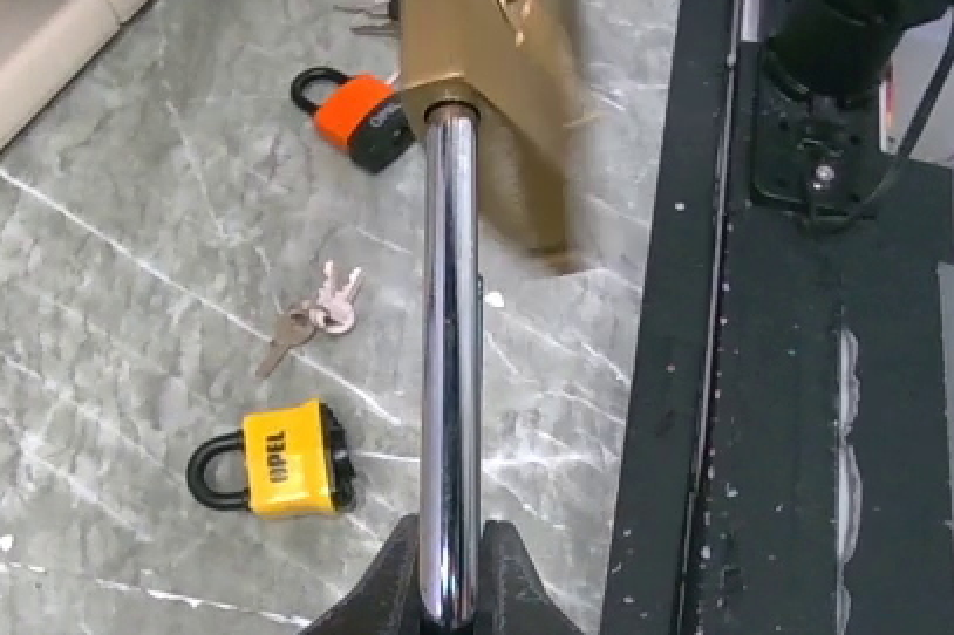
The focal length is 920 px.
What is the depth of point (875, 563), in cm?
41.1
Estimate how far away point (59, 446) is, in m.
0.404
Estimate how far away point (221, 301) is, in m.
0.440
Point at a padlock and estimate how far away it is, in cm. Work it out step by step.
Location: (362, 120)
Edge pixels: (326, 138), (384, 80)
Size in pixels = √((384 − 326)² + (138 − 80)²) = 82 px
Real size ≈ 4.4 cm
Depth = focal length × real size ÷ size in pixels = 920 × 4.4 ÷ 82 = 49.4 cm
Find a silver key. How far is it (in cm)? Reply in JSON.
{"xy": [296, 331], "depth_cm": 43.7}
